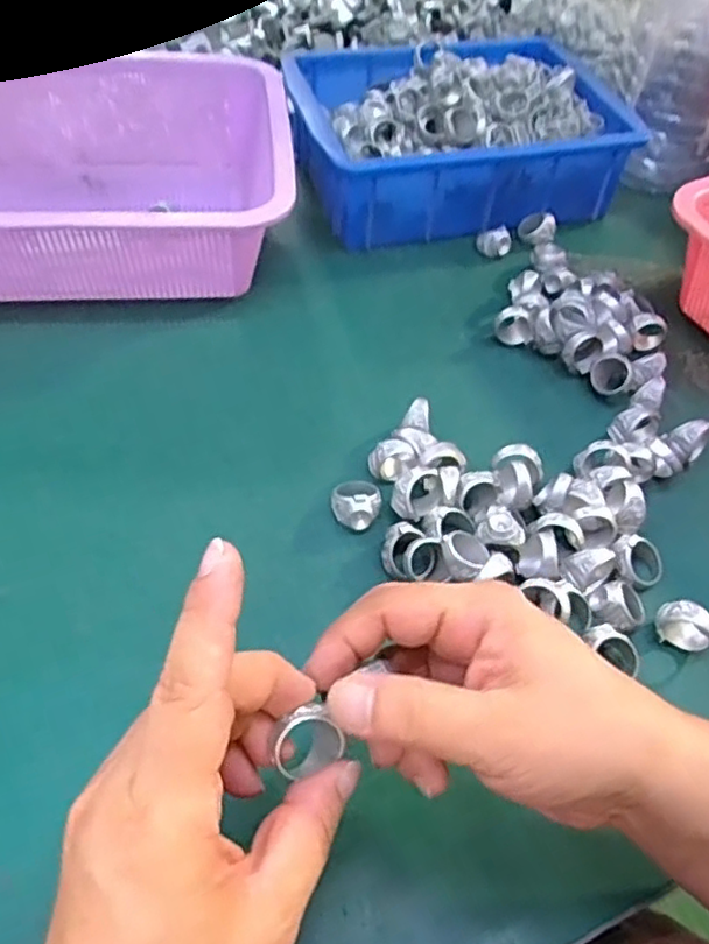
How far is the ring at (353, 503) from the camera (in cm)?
38.9
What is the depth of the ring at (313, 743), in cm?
24.1
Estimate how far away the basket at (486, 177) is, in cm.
58.4
